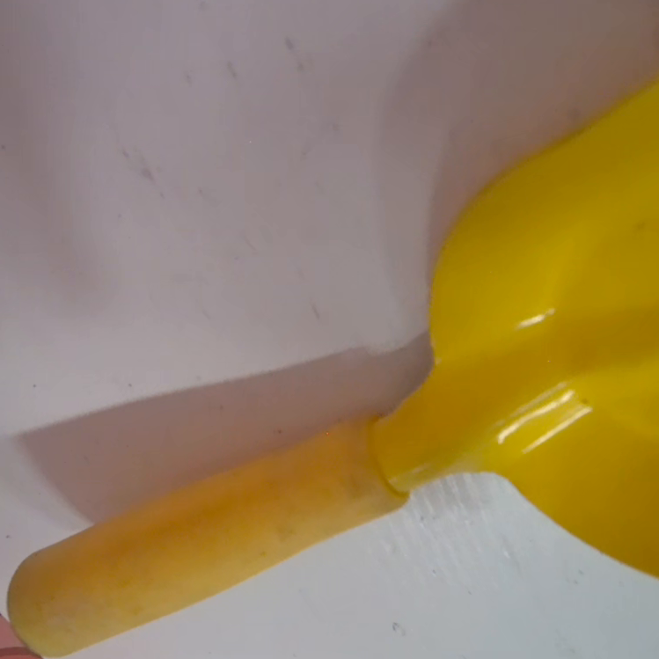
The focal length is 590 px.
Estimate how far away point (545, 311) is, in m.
0.088
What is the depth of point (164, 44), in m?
0.087
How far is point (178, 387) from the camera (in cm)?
12.7
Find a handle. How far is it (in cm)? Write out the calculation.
Pixel: (205, 530)
Opposite edges: (180, 489), (225, 591)
Size in the image = sqrt((225 - 180)^2 + (591 - 489)^2) = 111 px
True size ≈ 2.2 cm
Distance from the camera = focal length * true size / size in the image = 590 * 2.2 / 111 = 11.7 cm
